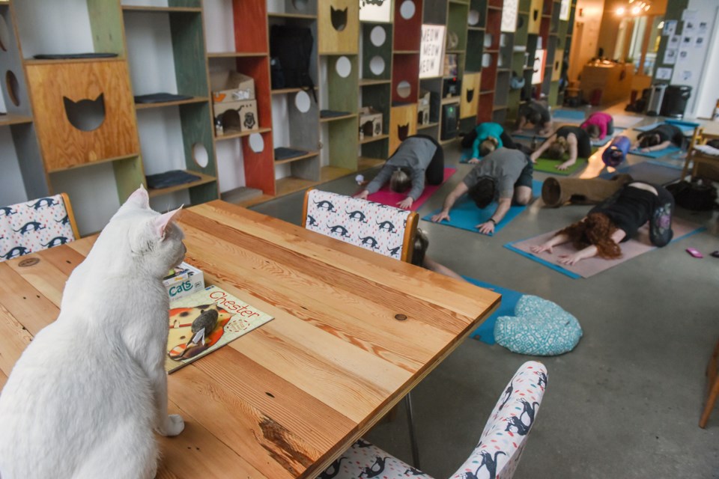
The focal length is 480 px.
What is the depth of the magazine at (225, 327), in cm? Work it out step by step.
Opposite edges: (166, 369), (270, 315)
True size ≈ 27.1 cm
Size in the image = √((270 − 166)² + (369 − 315)²) = 117 px
Distance = focal length × true size / size in the image = 480 × 27.1 / 117 = 111.2 cm
